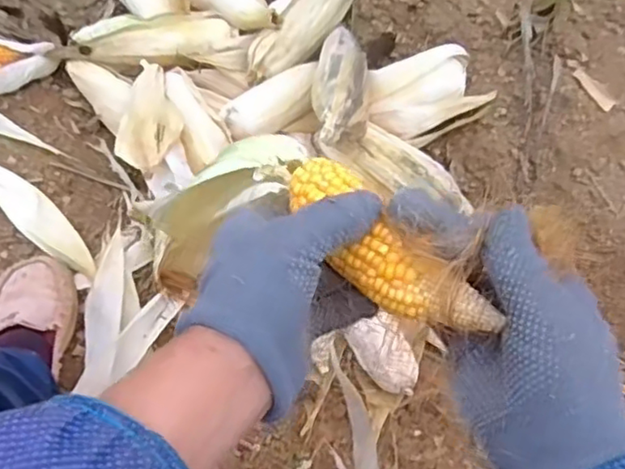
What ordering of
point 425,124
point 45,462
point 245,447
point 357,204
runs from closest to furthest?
point 45,462 → point 357,204 → point 245,447 → point 425,124

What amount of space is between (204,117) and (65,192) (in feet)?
0.661

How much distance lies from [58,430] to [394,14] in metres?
0.760

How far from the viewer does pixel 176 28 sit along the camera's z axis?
2.722 ft

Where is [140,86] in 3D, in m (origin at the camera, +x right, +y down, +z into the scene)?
(-0.199, -0.172, 0.730)

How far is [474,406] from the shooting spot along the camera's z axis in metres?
0.301

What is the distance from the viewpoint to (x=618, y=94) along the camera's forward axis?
31.13 inches

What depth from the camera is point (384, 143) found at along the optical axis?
70.9 cm

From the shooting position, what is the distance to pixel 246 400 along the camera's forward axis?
0.265 m

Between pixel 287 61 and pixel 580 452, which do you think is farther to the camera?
pixel 287 61

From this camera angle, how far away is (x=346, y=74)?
0.719m

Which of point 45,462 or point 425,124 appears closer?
point 45,462

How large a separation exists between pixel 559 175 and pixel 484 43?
196 millimetres

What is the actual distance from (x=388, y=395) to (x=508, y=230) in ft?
1.575

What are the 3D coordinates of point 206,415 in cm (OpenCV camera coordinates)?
(-4.2, 7.2, 25.2)

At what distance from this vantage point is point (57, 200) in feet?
2.492

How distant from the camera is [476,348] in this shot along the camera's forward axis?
31.3 centimetres

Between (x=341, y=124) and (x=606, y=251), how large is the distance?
1.116 feet

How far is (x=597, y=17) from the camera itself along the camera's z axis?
0.934 metres

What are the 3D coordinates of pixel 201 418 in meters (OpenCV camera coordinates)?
(-0.044, 0.073, 0.251)

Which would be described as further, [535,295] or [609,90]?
[609,90]

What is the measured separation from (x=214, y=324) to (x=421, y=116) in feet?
1.869

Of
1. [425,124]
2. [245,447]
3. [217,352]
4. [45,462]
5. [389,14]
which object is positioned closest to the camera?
[45,462]
